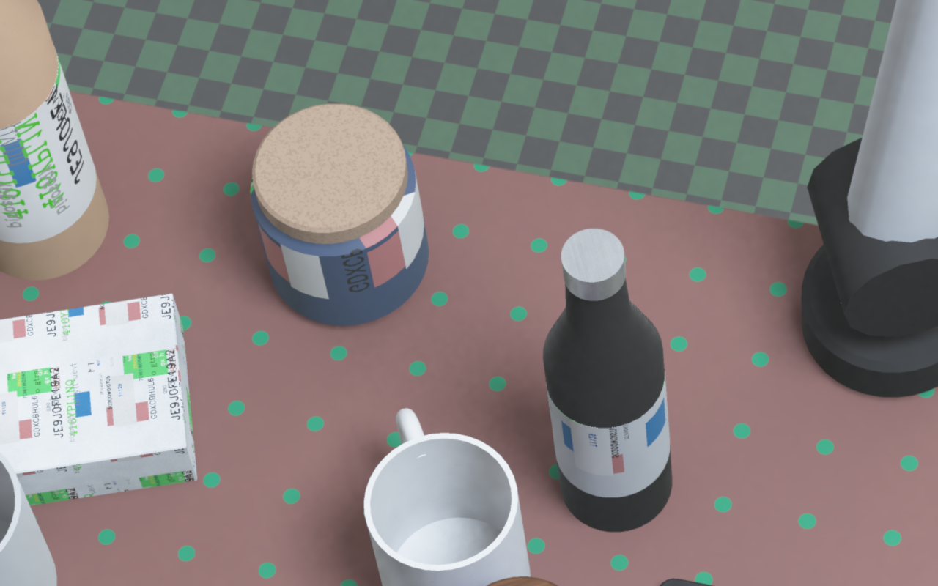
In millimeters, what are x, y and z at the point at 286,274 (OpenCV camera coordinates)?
(-99, -10, 1783)

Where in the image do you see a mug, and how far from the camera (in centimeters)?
[444,512], 173.7 centimeters

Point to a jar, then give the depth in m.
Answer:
[339, 214], 1.736 m

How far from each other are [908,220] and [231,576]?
0.405m

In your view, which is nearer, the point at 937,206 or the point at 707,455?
the point at 937,206

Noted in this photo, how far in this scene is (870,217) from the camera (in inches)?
65.35

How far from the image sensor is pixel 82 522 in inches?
69.54

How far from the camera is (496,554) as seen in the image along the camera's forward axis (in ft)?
5.382

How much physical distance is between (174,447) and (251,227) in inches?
6.61

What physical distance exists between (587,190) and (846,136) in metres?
0.775

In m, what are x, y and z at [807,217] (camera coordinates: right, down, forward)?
(0.263, -0.058, 2.549)

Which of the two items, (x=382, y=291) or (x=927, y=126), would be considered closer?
(x=927, y=126)

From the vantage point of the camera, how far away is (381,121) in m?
1.764

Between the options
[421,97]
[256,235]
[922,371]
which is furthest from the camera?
[421,97]

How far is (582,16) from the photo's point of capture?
2667 millimetres

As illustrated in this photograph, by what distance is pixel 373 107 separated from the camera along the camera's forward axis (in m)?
2.639

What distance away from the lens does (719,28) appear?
264.9cm

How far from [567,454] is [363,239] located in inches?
6.60

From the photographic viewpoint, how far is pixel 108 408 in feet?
5.765
